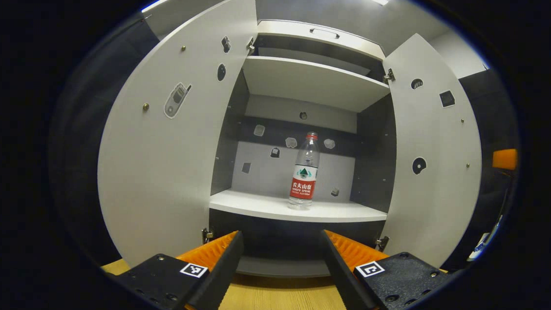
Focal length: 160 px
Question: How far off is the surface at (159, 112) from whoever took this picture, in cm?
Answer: 12.8 cm

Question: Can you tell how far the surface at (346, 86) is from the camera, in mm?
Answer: 441 mm

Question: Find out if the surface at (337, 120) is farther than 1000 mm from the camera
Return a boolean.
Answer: false

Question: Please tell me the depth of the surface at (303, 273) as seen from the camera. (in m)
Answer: 0.321 m

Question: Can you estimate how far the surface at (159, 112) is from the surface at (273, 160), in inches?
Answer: 19.6 in

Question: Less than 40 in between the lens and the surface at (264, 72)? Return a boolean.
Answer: true

